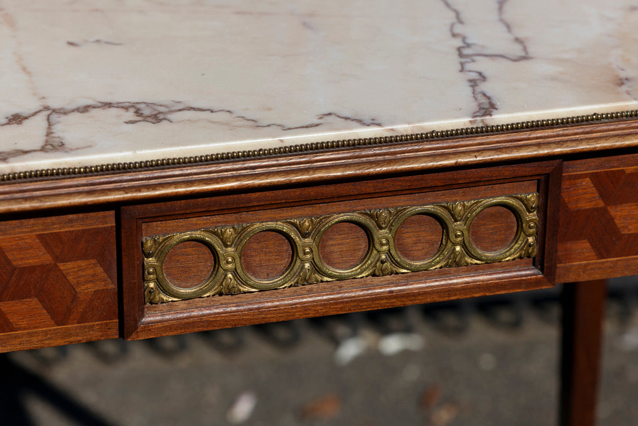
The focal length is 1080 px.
Question: Report the point-to-point distance between the interlocking circle ornament at x=207, y=283 and the brass hardware at x=311, y=253. In cm, please. Leave out the unit.
Answer: 6

Question: How far is the interlocking circle ornament at x=207, y=283 from me, looking through this camera in cm? Leave out the unit.
Answer: 59

Question: Please tell me whether the spot at pixel x=308, y=197 or the spot at pixel x=503, y=9 is farther from the camera.
Answer: spot at pixel x=503, y=9

Question: Quick one: depth of the drawer in cm? Leave out the unit.
Answer: 60

Question: the brass hardware at x=311, y=253 further than 30 cm from cam
(yes/no)
Answer: Yes

Question: The spot at pixel x=617, y=91 — depth in cm? Leave out the unit.
Answer: 60

